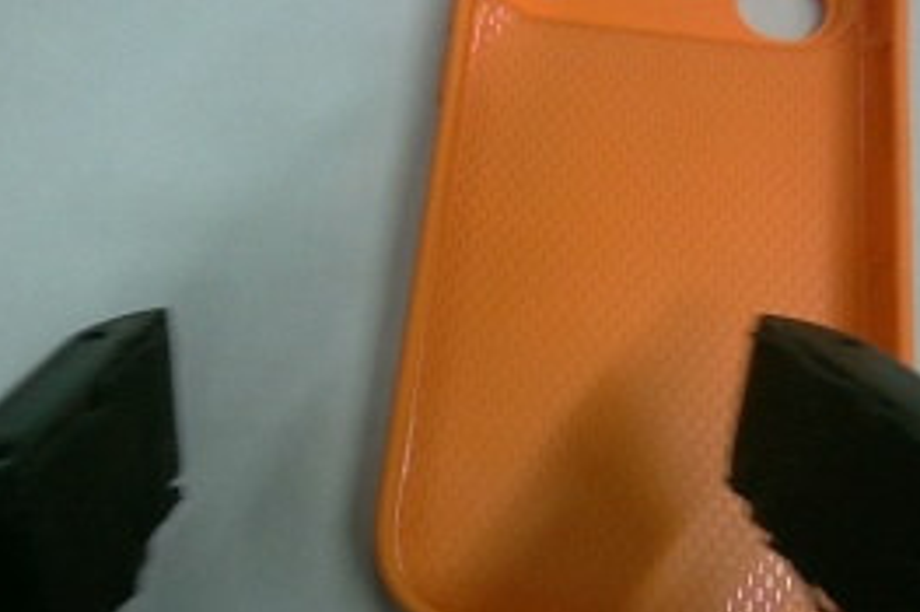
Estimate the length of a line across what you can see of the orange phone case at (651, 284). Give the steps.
Actual span ≈ 7.6 cm
Opposite edges: (417, 262), (908, 310)
Apparent span = sqrt((908 - 417)^2 + (310 - 262)^2) = 493 px
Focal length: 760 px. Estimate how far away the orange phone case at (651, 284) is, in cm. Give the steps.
Distance from the camera = focal length * actual span / apparent span = 760 * 7.6 / 493 = 11.7 cm
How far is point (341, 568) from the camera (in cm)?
11.5
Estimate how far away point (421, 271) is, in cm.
12.1
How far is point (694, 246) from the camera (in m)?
0.13
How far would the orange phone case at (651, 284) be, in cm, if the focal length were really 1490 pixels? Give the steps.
Distance from the camera = focal length * actual span / apparent span = 1490 * 7.6 / 493 = 23.0 cm
